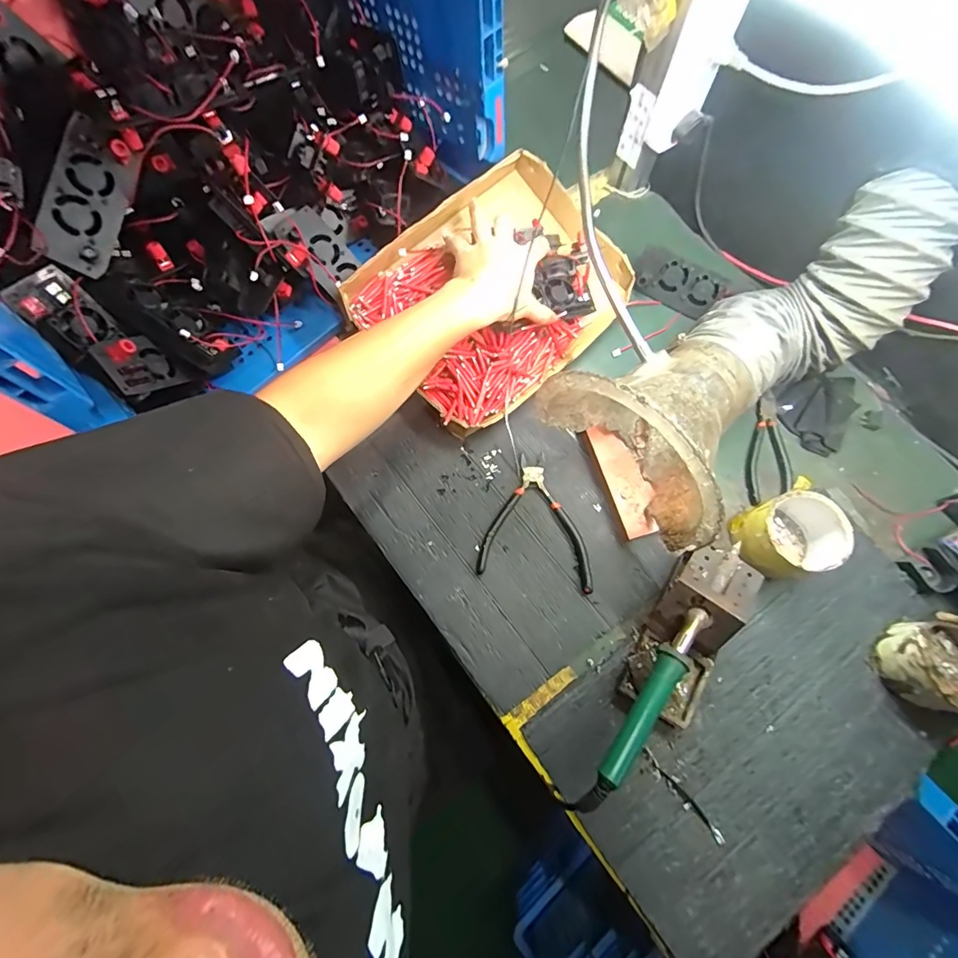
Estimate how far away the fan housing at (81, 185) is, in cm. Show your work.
Opposite edges: (103, 128), (57, 264)
Physical size parallel to the image plane ≈ 14.0 cm
Size in the image = √((103 − 57)² + (264 − 128)²) = 144 px
Focal length ≈ 470 px
Depth = focal length × physical size / size in the image = 470 × 14.0 / 144 = 45.7 cm
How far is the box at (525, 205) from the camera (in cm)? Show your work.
Opposite edges: (355, 327), (550, 169)
Physical size parallel to the image plane ≈ 30.7 cm
Size in the image = √((550 − 355)² + (327 − 169)²) = 251 px
Depth = focal length × physical size / size in the image = 470 × 30.7 / 251 = 57.5 cm
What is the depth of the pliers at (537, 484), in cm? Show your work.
Opposite edges: (521, 456), (589, 595)
Physical size parallel to the image plane ≈ 17.4 cm
Size in the image = √((589 − 521)² + (595 − 456)²) = 155 px
Depth = focal length × physical size / size in the image = 470 × 17.4 / 155 = 52.8 cm
